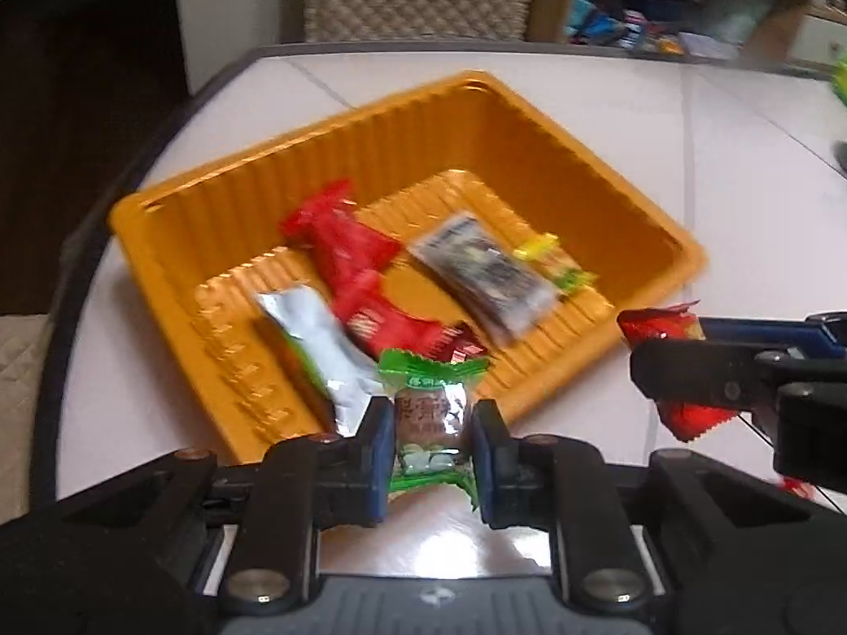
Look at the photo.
Longest side of the thing at <484, 279> — how long, in cm? Reply in plain English.
Answer:
8.7cm end to end.
Does a 2cm opening suffice to grasp the thing at <484, 279> across its width? Yes or no?
Answer:
no
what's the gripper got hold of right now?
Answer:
it's holding a small packet with a green-edged wrapper between its jaws.
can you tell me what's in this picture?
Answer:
a robot gripper is over a pale tabletop with an orange ribbed tray of colourful wrapped snacks, and part of another dark gripper shows on the right.
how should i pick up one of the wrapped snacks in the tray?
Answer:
gently, without crushing it
